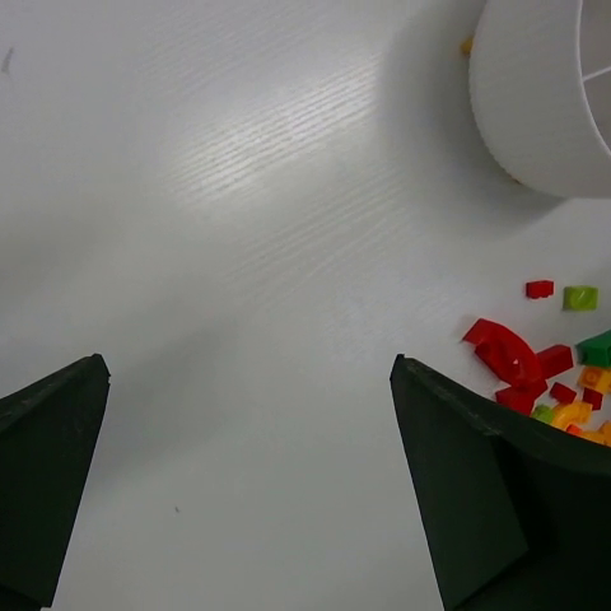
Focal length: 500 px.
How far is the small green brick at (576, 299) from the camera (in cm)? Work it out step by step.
Physical size: about 2.2 cm
Edge pixels: (564, 299), (597, 299)
Apparent size = 597 - 564 = 33 px
Distance from the camera = focal length * physical size / apparent size = 500 * 2.2 / 33 = 33.3 cm
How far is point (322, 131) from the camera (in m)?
0.28
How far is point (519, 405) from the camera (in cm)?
33.9
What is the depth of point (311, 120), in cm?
28.1
